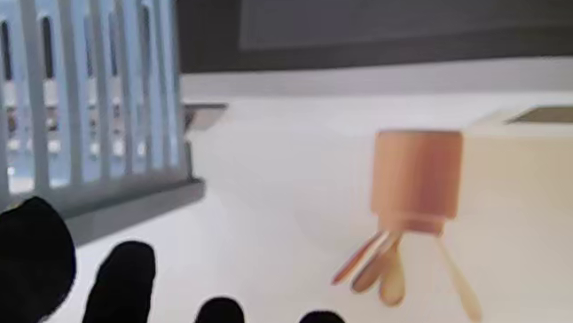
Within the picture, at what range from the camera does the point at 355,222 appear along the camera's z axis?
0.491m

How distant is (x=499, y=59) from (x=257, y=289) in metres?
0.291

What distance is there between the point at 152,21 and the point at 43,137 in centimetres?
11.7

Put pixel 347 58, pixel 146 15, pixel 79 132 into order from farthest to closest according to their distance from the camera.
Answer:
1. pixel 347 58
2. pixel 146 15
3. pixel 79 132

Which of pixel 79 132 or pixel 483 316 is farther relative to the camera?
pixel 483 316

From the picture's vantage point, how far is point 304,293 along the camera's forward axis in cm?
50.0

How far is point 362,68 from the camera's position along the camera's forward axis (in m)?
0.487

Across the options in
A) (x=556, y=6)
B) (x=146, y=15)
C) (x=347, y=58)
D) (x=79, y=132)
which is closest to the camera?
(x=79, y=132)

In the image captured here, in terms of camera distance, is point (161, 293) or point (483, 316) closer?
point (483, 316)

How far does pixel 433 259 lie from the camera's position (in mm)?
471

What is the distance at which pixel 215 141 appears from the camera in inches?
20.48

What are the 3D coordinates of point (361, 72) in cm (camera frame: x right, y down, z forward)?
(6.3, -7.9, 48.8)

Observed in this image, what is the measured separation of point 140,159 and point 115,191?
3.3cm

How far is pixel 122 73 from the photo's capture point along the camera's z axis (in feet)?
0.770

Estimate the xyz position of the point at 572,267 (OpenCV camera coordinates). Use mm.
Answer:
(215, 85, 433)

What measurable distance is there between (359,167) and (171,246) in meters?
0.215

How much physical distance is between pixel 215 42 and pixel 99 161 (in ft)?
1.117

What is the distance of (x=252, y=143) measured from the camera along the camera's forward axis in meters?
0.513

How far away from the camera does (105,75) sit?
0.716 ft

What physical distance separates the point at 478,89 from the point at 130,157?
0.316 metres

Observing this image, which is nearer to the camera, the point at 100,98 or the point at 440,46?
the point at 100,98

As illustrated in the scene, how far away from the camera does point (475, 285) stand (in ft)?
1.506

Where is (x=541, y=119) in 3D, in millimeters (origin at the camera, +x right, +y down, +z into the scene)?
(187, -29, 435)
